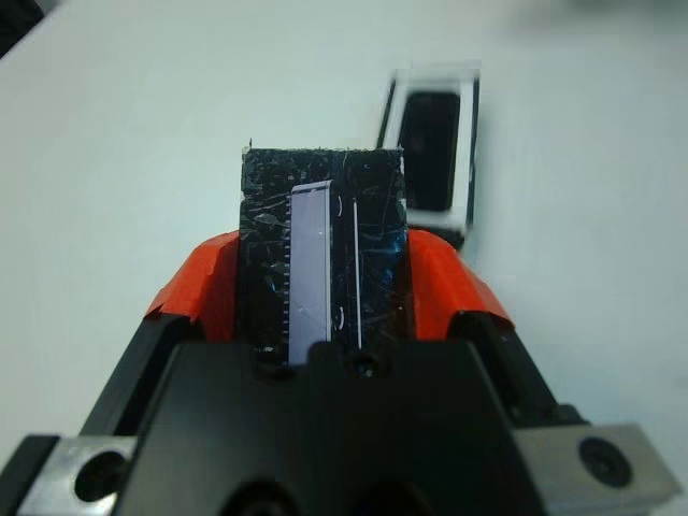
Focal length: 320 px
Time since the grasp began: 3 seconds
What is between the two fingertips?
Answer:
A dark, scuffed rectangular block
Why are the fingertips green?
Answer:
They aren't green; they're red-orange.
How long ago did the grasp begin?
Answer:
3 seconds ago
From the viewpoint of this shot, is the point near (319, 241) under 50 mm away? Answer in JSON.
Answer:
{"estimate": false}
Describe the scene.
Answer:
A black gripper with red-orange fingertips holds a dark, scuffed block with a pale strip on its face. Behind it, a blurry black and silvery-white rectangular object rests on a plain white surface.
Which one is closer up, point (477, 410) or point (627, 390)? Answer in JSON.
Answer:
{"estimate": "point (477, 410)"}
